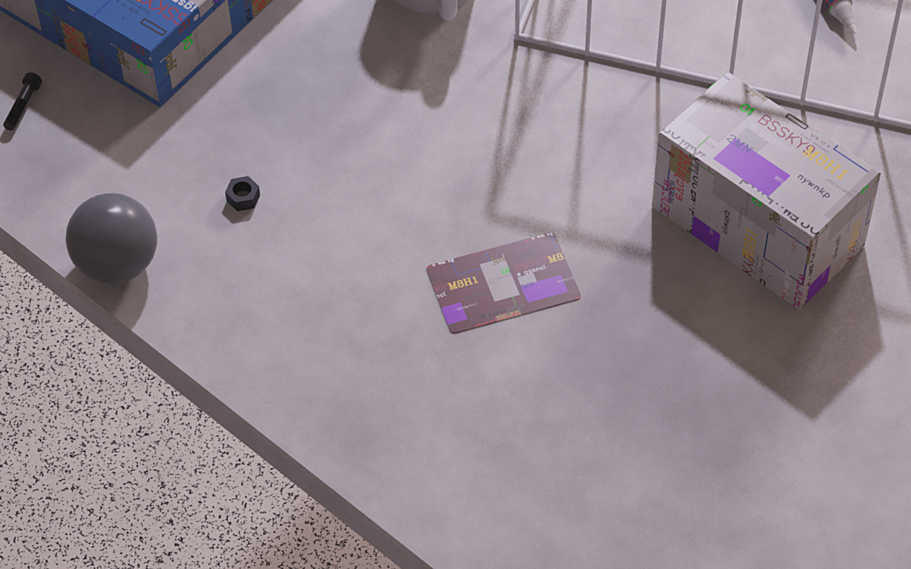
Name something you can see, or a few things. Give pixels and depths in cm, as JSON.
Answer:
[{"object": "bolt", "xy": [22, 99], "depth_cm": 155.1}, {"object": "card", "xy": [502, 282], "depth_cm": 147.2}]

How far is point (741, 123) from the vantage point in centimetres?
144.6

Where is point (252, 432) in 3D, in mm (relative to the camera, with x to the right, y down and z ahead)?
(-123, 90, 1417)

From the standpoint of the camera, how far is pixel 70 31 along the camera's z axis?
5.123 ft

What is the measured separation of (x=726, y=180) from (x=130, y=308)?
37.8 cm

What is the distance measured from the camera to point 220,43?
158.0 centimetres

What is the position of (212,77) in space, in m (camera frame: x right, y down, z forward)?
(-0.163, -0.139, 1.572)

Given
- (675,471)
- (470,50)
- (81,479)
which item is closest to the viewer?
(675,471)

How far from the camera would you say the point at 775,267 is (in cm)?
144.5

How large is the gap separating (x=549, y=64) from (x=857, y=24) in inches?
8.38

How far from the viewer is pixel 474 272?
1.48m

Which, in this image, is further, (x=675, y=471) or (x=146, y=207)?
(x=146, y=207)

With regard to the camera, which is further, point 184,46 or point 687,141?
point 184,46

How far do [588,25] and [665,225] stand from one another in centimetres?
15.2

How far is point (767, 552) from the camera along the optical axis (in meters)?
1.36

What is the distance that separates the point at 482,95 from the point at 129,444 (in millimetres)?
1038

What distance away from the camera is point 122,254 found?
143.7 centimetres

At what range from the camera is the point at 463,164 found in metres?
1.53
